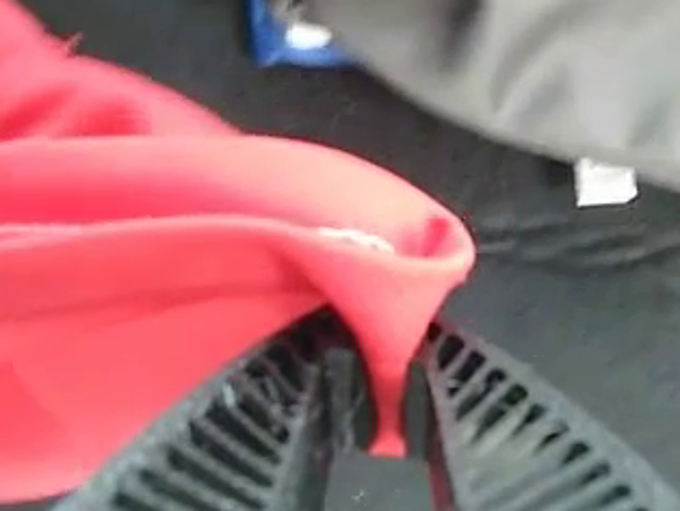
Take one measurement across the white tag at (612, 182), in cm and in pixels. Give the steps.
Physical size ≈ 1.8 cm
Endpoints: (574, 182), (637, 182)
Size in the image = 637 - 574 = 63 px
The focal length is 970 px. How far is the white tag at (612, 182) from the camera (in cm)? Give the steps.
Distance = focal length · physical size / size in the image = 970 · 1.8 / 63 = 27.7 cm
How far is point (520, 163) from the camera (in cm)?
28.2
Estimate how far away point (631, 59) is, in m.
0.24
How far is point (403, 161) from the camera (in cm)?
27.2
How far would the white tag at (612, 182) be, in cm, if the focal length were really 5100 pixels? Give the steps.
Distance = focal length · physical size / size in the image = 5100 · 1.8 / 63 = 145.7 cm
